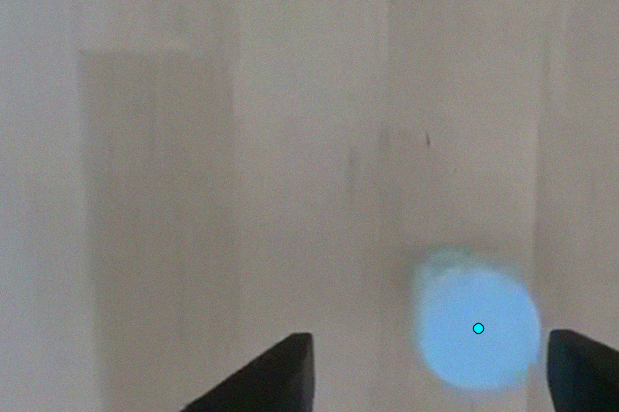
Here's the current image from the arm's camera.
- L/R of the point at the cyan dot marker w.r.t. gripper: right
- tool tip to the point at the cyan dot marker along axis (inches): 0.7
